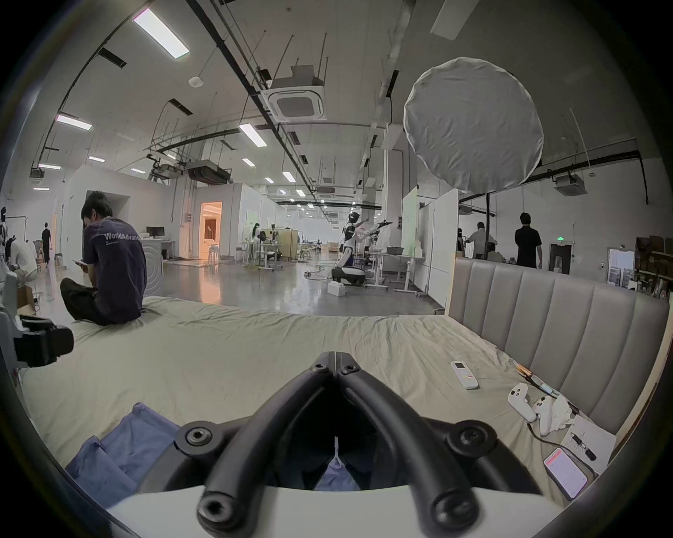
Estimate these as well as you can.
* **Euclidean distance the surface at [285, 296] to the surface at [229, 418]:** 2.9 m.
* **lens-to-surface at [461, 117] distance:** 0.7 m.
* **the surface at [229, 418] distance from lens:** 0.3 m.
